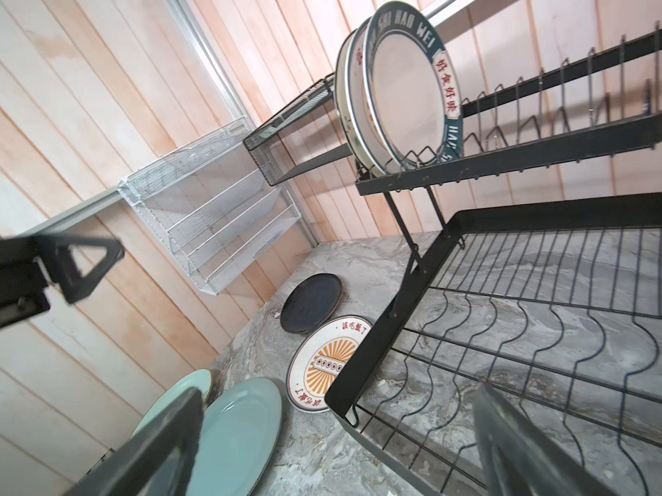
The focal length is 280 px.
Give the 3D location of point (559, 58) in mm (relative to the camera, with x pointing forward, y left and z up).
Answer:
(395, -334, 259)

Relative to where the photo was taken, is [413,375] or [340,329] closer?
[413,375]

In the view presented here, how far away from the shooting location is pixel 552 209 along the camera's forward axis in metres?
0.42

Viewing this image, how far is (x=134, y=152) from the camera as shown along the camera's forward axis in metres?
0.68

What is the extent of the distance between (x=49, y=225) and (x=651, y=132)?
0.86 metres

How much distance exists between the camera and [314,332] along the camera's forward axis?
1.833 feet

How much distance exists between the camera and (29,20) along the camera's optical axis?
0.57 meters

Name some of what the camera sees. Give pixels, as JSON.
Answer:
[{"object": "green plate", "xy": [178, 390]}]

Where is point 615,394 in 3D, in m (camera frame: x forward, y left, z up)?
(0.263, -0.274, -0.132)

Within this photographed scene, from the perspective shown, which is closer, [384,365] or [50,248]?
[50,248]

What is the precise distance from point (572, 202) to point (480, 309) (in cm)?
19.7

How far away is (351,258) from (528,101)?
0.49m

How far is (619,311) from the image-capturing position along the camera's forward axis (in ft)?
0.97

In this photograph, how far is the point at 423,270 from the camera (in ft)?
1.51

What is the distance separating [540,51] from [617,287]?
329mm

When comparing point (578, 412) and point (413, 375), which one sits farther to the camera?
point (413, 375)

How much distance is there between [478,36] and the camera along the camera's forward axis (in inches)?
17.15

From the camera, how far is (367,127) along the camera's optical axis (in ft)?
1.00
